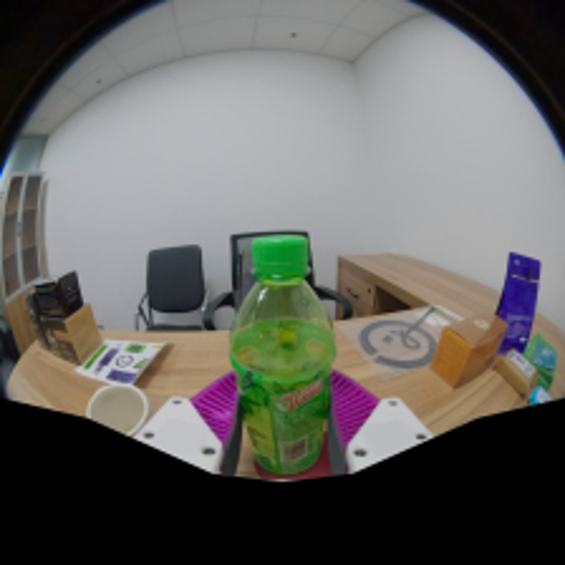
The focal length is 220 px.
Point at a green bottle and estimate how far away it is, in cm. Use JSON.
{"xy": [286, 374], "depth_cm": 9.0}
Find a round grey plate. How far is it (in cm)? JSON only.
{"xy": [397, 336], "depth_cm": 37.0}
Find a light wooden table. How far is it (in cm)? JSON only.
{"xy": [190, 369], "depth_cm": 30.2}
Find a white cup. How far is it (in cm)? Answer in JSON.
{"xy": [117, 402], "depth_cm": 14.0}
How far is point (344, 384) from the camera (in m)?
0.114
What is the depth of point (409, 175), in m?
1.070
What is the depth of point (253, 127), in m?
1.221
